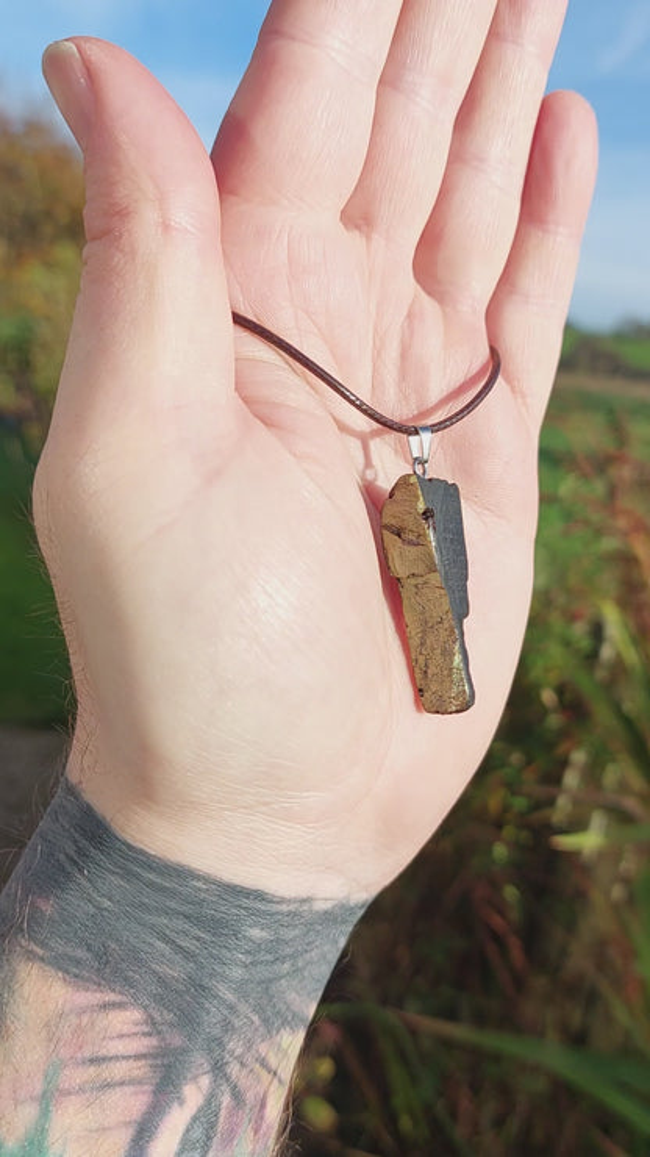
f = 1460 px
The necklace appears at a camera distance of 24.8 cm.
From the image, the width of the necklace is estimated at 1.4 cm.
